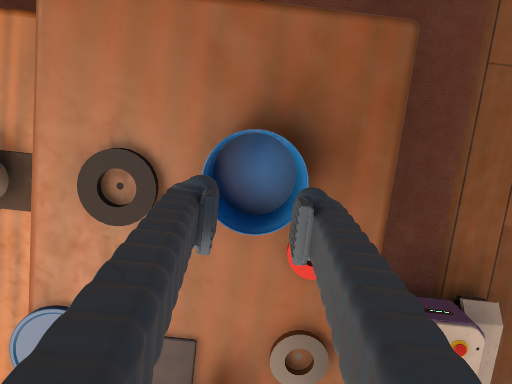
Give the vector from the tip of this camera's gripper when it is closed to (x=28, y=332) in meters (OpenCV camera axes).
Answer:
(-0.258, 0.142, 0.207)

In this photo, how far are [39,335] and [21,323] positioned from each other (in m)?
0.024

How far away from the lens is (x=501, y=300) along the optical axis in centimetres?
134.7

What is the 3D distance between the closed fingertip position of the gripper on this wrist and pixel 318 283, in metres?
0.089

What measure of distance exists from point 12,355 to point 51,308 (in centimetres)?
7.5

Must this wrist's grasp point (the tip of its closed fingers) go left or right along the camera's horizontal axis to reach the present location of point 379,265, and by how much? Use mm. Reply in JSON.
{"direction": "right", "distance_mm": 50}

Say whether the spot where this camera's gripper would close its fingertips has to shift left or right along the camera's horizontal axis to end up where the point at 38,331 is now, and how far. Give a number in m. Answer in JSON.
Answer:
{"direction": "left", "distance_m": 0.247}

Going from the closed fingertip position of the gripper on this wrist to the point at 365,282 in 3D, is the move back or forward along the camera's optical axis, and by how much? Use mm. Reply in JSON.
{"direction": "back", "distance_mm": 145}

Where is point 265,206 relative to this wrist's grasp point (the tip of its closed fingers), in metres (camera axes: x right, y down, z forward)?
(0.011, -0.002, 0.188)

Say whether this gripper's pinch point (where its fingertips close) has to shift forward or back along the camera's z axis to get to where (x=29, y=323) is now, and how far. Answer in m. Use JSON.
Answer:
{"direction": "forward", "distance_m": 0.205}

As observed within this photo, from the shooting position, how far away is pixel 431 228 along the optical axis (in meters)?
1.297

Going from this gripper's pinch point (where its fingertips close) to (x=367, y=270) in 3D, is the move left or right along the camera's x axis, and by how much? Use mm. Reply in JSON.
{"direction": "right", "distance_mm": 43}

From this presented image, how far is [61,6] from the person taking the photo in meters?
0.454

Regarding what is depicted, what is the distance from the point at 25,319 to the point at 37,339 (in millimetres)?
28

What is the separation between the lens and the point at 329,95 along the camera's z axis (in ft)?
1.548

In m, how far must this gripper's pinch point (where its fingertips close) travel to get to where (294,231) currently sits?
0.033

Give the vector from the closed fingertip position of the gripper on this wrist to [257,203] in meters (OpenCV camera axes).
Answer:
(0.003, -0.005, 0.187)

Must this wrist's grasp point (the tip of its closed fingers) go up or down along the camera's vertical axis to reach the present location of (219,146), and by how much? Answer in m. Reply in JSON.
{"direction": "up", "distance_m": 0.062}

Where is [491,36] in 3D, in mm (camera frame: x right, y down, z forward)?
(639, -422, 1211)

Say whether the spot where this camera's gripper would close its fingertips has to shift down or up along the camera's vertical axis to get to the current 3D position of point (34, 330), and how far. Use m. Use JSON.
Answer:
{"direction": "down", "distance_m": 0.140}
